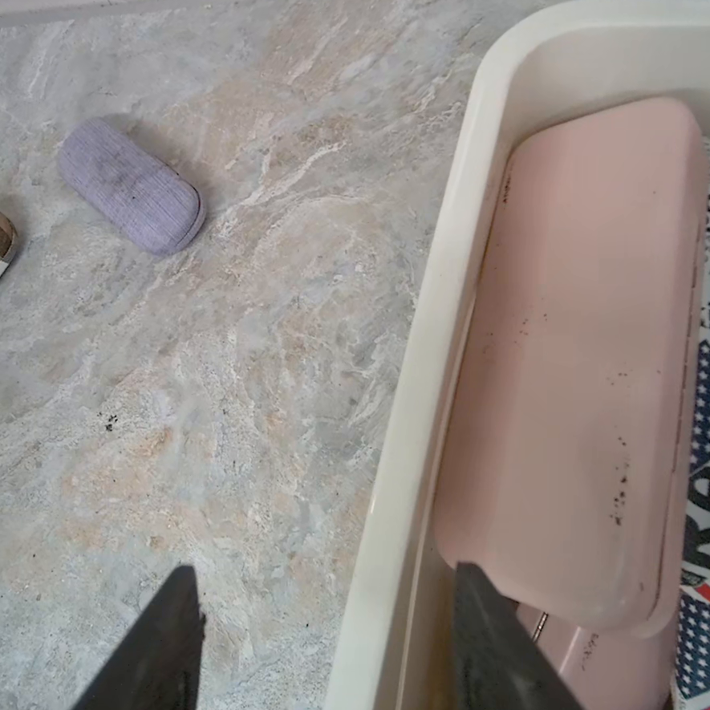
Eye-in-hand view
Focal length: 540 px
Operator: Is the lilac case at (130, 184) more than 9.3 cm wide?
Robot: No
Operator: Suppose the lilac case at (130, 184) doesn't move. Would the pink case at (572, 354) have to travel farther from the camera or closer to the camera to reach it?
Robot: Farther
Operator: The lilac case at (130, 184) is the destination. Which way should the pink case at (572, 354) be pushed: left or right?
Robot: Left
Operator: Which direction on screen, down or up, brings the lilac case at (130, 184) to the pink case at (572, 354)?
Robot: Down
